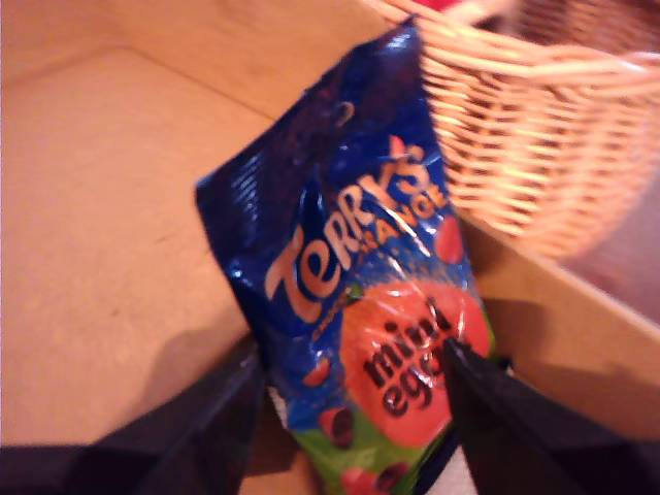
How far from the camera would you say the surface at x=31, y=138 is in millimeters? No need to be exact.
260
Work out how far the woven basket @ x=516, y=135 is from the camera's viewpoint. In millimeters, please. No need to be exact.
183
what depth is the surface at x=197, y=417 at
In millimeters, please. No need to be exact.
90
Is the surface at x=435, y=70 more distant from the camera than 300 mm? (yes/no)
no
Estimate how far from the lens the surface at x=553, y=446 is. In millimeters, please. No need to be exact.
77
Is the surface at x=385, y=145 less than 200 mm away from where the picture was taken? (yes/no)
yes
